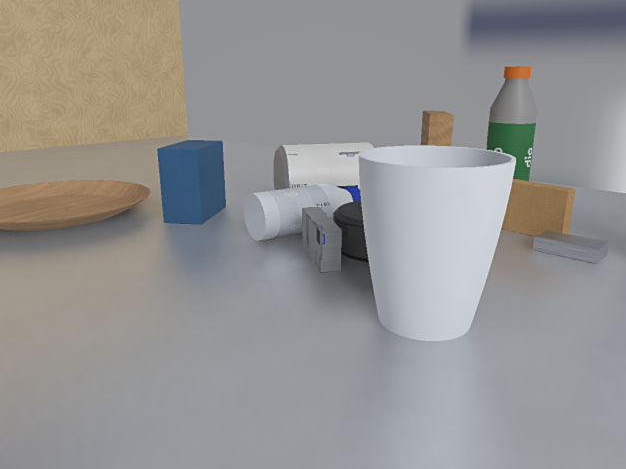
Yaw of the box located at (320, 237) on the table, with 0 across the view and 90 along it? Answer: Approximately 78°
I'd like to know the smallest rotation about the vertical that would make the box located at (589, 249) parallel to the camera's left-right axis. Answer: Approximately 43°
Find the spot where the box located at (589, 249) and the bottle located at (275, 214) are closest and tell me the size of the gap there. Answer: Approximately 16 centimetres
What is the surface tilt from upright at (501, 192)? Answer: Approximately 6°
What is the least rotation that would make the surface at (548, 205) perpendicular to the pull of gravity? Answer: Approximately 90°
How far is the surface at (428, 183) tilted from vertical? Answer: Approximately 4°
